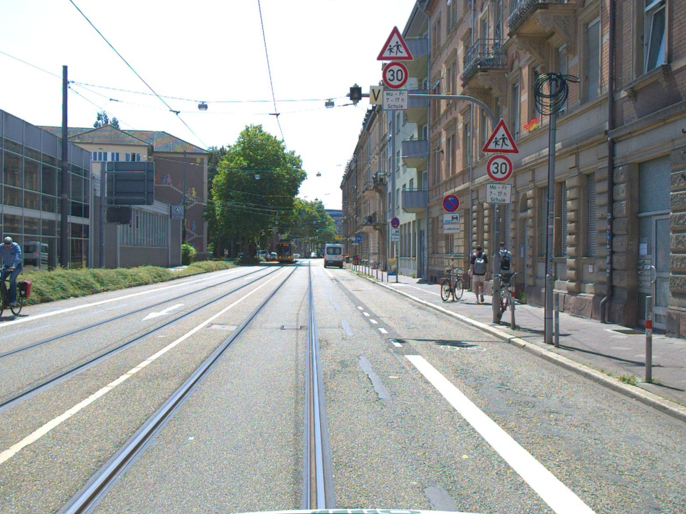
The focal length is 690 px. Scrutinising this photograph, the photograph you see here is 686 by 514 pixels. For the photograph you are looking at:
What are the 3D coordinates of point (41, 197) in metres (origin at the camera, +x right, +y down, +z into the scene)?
(-14.80, -2.77, 33.68)

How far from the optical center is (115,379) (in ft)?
27.7

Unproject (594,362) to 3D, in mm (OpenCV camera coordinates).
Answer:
(3668, 1459, 10164)

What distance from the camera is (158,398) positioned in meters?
7.35

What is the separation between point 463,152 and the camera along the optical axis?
30.7 meters

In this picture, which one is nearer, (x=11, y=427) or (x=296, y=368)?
(x=11, y=427)

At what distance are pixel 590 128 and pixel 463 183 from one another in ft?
45.3

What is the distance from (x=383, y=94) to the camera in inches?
617

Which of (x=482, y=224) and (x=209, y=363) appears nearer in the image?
(x=209, y=363)

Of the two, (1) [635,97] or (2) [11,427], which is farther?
(1) [635,97]

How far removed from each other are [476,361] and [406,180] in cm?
3860

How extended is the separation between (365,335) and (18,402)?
7437 millimetres

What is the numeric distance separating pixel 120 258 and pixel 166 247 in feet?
53.6

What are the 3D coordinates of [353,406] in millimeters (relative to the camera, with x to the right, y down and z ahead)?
(105, 1460, 7100)

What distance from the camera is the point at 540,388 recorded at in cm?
858

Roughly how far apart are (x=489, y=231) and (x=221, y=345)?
1666cm

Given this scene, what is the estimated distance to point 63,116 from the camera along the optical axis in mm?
36112

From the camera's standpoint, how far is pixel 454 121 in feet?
106

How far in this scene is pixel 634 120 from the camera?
14.7 meters

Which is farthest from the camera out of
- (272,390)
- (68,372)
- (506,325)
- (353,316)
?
(353,316)

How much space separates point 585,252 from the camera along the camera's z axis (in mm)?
17223

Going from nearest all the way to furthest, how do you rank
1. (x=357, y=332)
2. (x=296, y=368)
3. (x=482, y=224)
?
(x=296, y=368)
(x=357, y=332)
(x=482, y=224)

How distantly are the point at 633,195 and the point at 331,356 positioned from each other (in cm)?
809
